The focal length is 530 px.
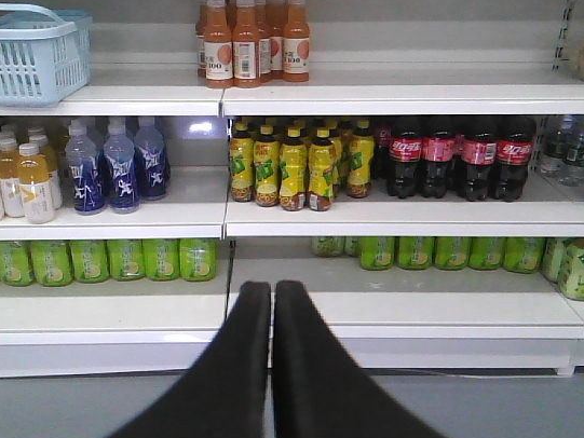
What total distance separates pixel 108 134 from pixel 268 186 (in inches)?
16.08

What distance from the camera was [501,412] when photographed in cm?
132.8

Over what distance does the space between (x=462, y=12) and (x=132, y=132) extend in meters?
0.915

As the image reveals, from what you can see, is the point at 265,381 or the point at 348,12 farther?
the point at 348,12

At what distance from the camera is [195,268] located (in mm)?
1468

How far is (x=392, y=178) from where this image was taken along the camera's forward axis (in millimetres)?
1388

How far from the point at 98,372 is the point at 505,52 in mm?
1371

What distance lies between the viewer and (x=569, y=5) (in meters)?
1.414

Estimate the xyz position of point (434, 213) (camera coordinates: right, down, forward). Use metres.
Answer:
(0.349, -0.015, 1.331)

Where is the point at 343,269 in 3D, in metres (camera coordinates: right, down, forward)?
(0.148, 0.145, 1.558)

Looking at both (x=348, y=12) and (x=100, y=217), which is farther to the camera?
(x=348, y=12)

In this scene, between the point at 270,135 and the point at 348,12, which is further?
the point at 348,12

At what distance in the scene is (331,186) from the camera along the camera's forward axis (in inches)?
51.32

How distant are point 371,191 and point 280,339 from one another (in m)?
1.350

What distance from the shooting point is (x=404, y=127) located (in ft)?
4.378

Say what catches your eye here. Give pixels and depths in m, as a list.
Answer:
- coke (477, 153): 1.335 m
- yellow bottles (296, 166): 1.271 m

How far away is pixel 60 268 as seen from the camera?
1434 millimetres

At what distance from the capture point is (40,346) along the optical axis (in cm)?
132.7
